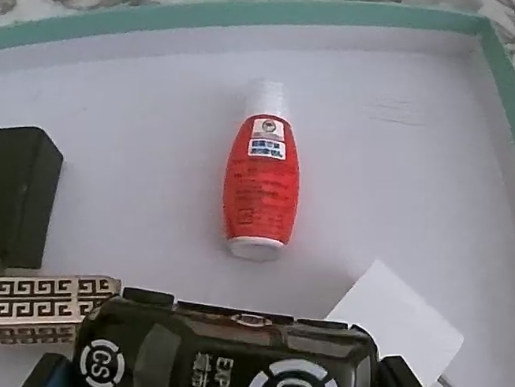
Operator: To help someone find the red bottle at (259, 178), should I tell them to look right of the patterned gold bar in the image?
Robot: yes
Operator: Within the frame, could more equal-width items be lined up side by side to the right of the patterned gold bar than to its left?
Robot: yes
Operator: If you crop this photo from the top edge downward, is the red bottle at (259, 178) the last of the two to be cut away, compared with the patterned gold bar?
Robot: no
